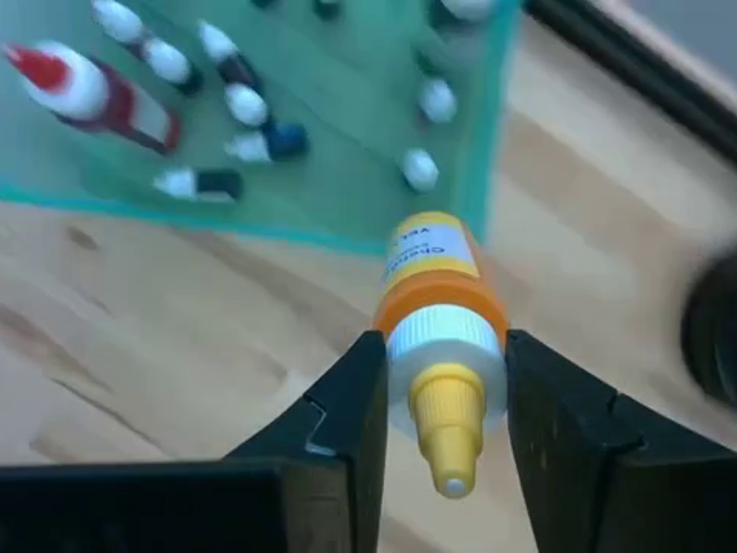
Q1. Is the surface at column 415, row 343 or the orange bottle at pixel column 439, row 268 the nearer one?
A1. The surface at column 415, row 343.

Q2. Let me know the depth of the surface at column 593, row 203. No need to be exact. Don't use digits.
A2. Thirty-one centimetres.

Q3. Say the depth of the surface at column 599, row 88. No need to be exact. Don't use digits.
A3. Thirty-one centimetres.

